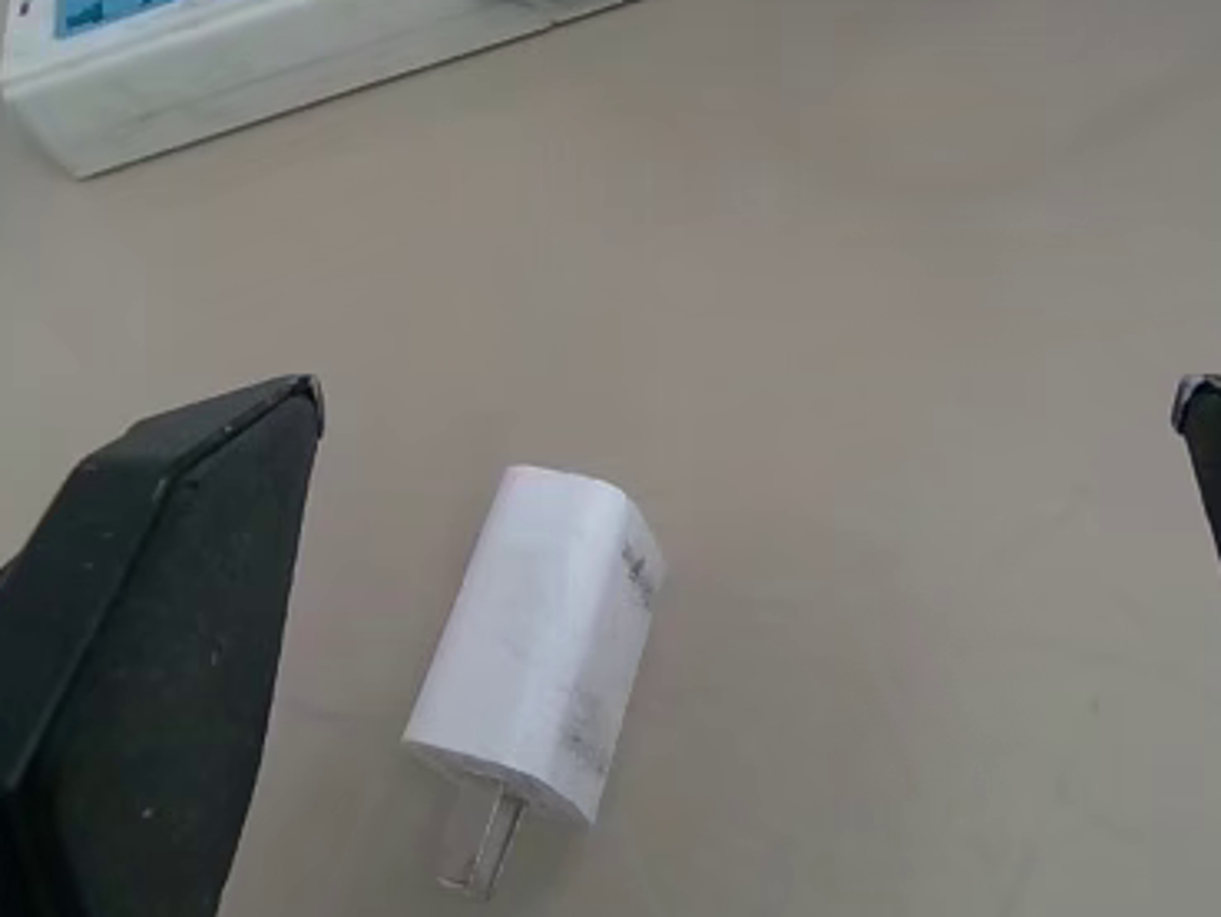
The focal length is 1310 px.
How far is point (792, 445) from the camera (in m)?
0.234
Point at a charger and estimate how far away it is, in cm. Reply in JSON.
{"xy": [541, 637], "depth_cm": 18.8}
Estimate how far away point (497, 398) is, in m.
0.253
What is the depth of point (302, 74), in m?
0.307
